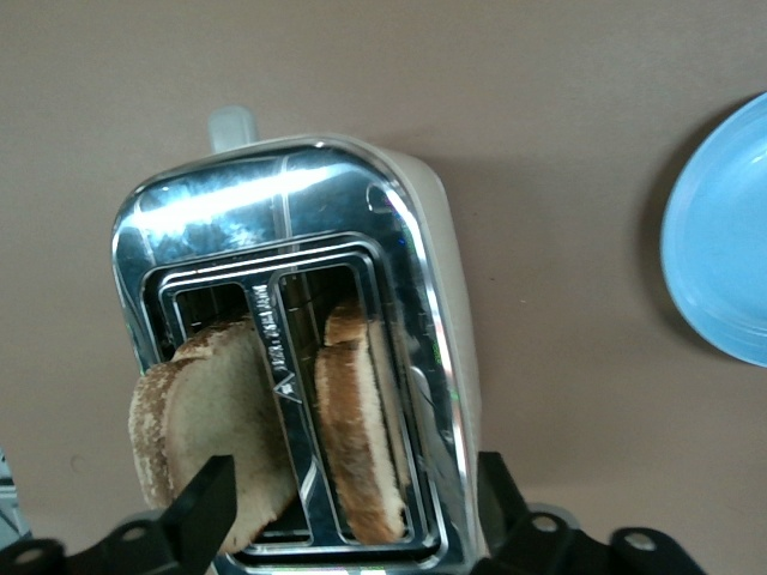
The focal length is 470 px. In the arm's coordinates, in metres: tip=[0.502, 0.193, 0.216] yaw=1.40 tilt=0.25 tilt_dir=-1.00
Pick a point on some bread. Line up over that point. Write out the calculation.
Bread: at (352, 428)
Going straight down, the gripper lands at: (372, 433)
Gap right in the picture ≈ -0.008 m
Gap up in the picture ≈ 0.004 m
Picture right, in the arm's axes = (cos(yaw), sin(yaw)) = (cos(1.40), sin(1.40)) = (0.170, 0.985)
Picture up, in the arm's axes = (-sin(yaw), cos(yaw)) = (-0.985, 0.170)
Move = gap right * picture right + gap up * picture up = -0.008 * (0.170, 0.985) + 0.004 * (-0.985, 0.170) = (-0.005, -0.007) m
New position = tip + move = (0.502, 0.193) + (-0.005, -0.007) = (0.497, 0.186) m
Length of the move = sqrt((-0.005)^2 + (-0.007)^2) = 0.009 m
Already lined up (within 0.02 m)? 0.009 < 0.02, so yes
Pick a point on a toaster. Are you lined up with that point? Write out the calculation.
Toaster: at (267, 230)
Going straight down, the gripper lands at: (372, 433)
Gap right in the picture ≈ -0.049 m
Gap up in the picture ≈ 0.078 m
Picture right, in the arm's axes = (cos(yaw), sin(yaw)) = (cos(1.40), sin(1.40)) = (0.170, 0.985)
Picture up, in the arm's axes = (-sin(yaw), cos(yaw)) = (-0.985, 0.170)
Move = gap right * picture right + gap up * picture up = -0.049 * (0.170, 0.985) + 0.078 * (-0.985, 0.170) = (-0.085, -0.035) m
New position = tip + move = (0.502, 0.193) + (-0.085, -0.035) = (0.417, 0.158) m
Length of the move = sqrt((-0.085)^2 + (-0.035)^2) = 0.092 m
Lined up (within 0.02 m)? 0.092 >= 0.02, so no
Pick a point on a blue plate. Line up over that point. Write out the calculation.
Blue plate: at (714, 222)
Going straight down, the gripper lands at: (372, 433)
Gap right in the picture ≈ 0.202 m
Gap up in the picture ≈ 0.064 m
Picture right, in the arm's axes = (cos(yaw), sin(yaw)) = (cos(1.40), sin(1.40)) = (0.170, 0.985)
Picture up, in the arm's axes = (-sin(yaw), cos(yaw)) = (-0.985, 0.170)
Move = gap right * picture right + gap up * picture up = 0.202 * (0.170, 0.985) + 0.064 * (-0.985, 0.170) = (-0.029, 0.210) m
New position = tip + move = (0.502, 0.193) + (-0.029, 0.210) = (0.473, 0.403) m
Length of the move = sqrt((-0.029)^2 + 0.210^2) = 0.212 m
Already lined up (within 0.02 m)? 0.212 >= 0.02, so no
